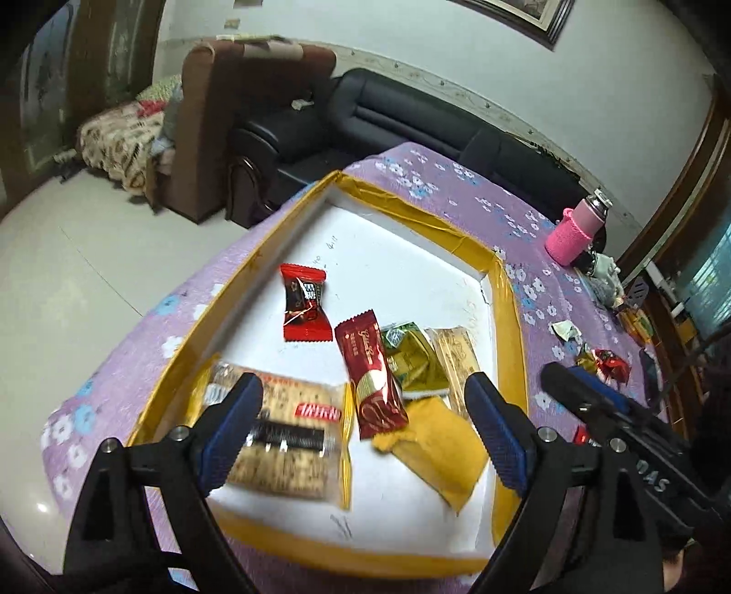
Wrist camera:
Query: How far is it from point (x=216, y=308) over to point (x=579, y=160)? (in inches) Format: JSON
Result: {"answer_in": 75.6}
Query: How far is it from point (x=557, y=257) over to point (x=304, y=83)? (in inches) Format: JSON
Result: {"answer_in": 58.0}
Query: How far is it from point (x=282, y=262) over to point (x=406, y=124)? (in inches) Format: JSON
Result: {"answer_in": 54.1}
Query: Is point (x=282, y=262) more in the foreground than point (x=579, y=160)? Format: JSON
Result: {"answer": true}
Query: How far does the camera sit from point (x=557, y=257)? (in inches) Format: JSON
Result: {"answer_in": 19.0}
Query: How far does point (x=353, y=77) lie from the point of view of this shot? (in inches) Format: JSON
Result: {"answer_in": 45.9}
